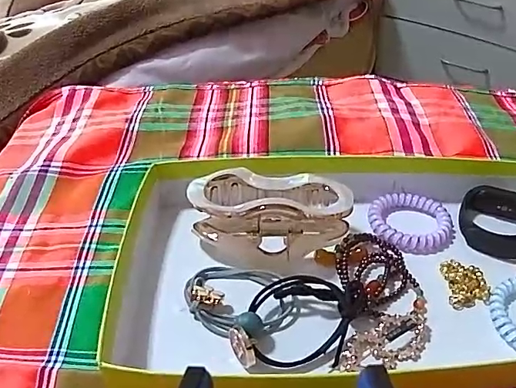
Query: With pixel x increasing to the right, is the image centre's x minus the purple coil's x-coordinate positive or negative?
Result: negative
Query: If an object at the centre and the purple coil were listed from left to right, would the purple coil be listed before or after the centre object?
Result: after
